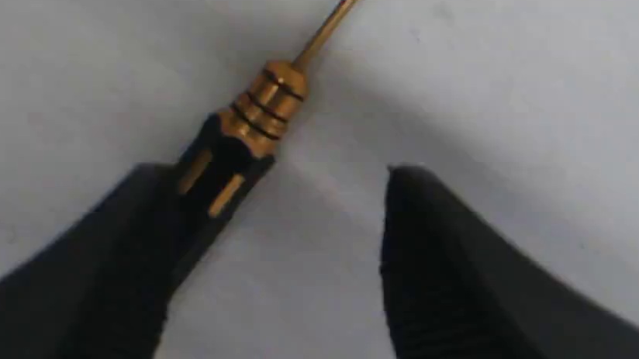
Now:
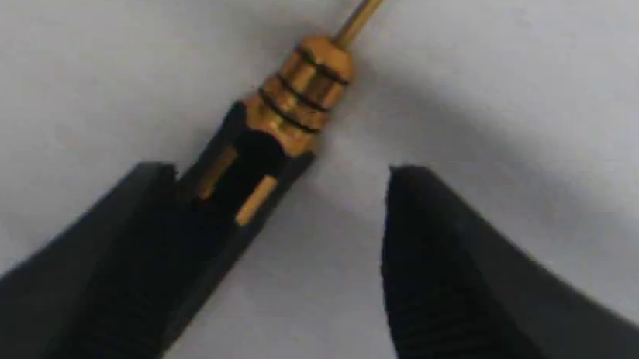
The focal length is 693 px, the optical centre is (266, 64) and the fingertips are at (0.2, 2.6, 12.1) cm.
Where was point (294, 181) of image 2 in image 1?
[259, 178]
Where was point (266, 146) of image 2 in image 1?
[236, 149]
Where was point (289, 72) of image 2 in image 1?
[256, 90]
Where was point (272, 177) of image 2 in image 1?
[240, 175]
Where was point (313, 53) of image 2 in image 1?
[276, 74]
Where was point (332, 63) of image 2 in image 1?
[291, 83]
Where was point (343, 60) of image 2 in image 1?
[300, 81]
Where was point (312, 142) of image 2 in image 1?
[273, 147]
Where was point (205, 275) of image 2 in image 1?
[181, 259]
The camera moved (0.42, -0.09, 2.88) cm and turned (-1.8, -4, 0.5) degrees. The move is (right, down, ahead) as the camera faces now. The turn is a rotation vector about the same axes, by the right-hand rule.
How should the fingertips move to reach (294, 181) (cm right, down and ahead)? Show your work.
In image 1: (259, 178)
Lens distortion: small
With the camera's turn undone = (259, 178) rotated by (1.8, 4, -0.5) degrees = (308, 156)
Parallax in y = 156 - 181 = -25 px
Pixels from centre = 156 - 64 = 92 px
Depth = (focal length * move down - pixels from centre * move ahead) / parallax = (693 * (-0.09) - 92 * 2.88) / (-25) = (-62.37 - 264.96) / (-25) = -327.33 / (-25) = 13.1 cm
Right of the camera = (x - centre x) * depth / focal length = (294 - 266) * 13.1 / 693 = 0.5 cm
Down from the camera = (y - centre y) * depth / focal length = (181 - 64) * 13.1 / 693 = 2.2 cm
From the fingertips = (right, down, depth) - fingertips = (0.5, 2.2, 13.1) - (0.2, 2.6, 12.1) = (0.3, -0.4, 1.0) cm
If I closed now, would that point be between the fingertips? maybe
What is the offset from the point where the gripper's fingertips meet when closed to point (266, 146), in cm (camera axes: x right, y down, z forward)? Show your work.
In image 1: (236, 149)
Lens distortion: small
With the camera's turn undone = (236, 149) rotated by (1.8, 4, -0.5) degrees = (285, 127)
Parallax in x = 285 - 266 = 19 px
Pixels from centre = 285 - 266 = 19 px
Depth = (focal length * move right - pixels from centre * move ahead) / parallax = (693 * 0.42 - 19 * 2.88) / 19 = (291.06 - 54.72) / 19 = 236.34 / 19 = 12.4 cm
Right of the camera = (x - centre x) * depth / focal length = (266 - 266) * 12.4 / 693 = 0.0 cm
Down from the camera = (y - centre y) * depth / focal length = (146 - 64) * 12.4 / 693 = 1.5 cm
From the fingertips = (right, down, depth) - fingertips = (0.0, 1.5, 12.4) - (0.2, 2.6, 12.1) = (-0.2, -1.1, 0.3) cm
If I closed now, would that point be between the fingertips? maybe
